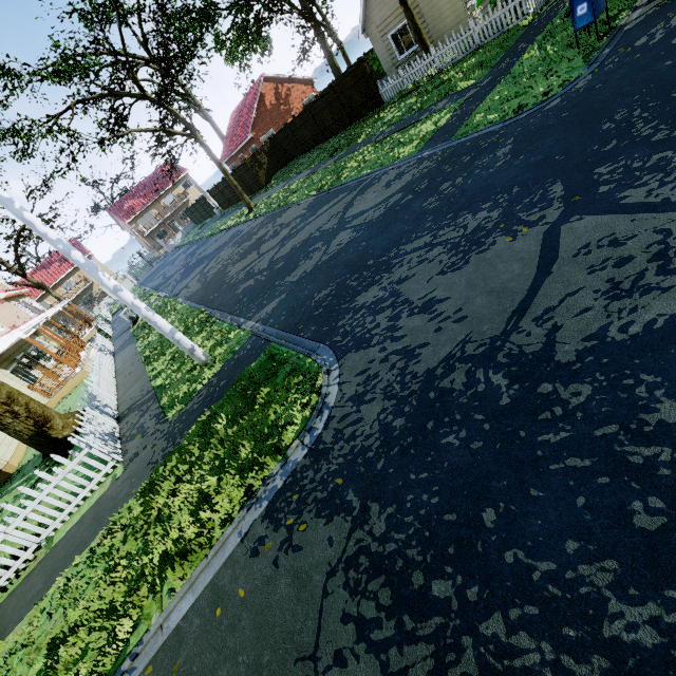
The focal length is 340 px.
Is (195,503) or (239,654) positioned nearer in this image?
(239,654)

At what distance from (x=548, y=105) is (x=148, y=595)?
35.6 feet

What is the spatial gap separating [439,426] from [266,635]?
97.2 inches

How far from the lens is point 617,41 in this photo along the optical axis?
711 centimetres

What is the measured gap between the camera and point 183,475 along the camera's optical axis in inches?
217

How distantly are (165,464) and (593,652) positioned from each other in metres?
6.37

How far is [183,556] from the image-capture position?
4.38m

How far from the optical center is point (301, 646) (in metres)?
2.80

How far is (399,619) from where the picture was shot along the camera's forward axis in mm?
2521

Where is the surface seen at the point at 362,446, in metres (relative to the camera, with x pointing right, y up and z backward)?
(0.28, -1.23, -3.84)

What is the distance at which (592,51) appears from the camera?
7559 millimetres

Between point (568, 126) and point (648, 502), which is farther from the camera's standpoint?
point (568, 126)

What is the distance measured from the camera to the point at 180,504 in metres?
4.97

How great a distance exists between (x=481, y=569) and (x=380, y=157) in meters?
12.8

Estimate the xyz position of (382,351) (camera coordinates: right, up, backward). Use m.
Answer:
(0.63, -0.19, -4.77)

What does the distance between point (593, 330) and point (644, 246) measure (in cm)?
115

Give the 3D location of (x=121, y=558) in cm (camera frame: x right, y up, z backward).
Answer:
(-315, -321, -493)

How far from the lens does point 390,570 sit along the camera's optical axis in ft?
9.14

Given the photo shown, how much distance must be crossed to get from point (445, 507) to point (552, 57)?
1101cm

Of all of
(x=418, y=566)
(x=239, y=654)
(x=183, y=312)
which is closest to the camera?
(x=418, y=566)

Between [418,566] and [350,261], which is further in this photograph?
[350,261]

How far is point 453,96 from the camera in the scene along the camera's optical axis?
11727 mm

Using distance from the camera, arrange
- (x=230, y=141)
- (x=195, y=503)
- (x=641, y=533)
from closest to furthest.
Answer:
(x=641, y=533)
(x=195, y=503)
(x=230, y=141)
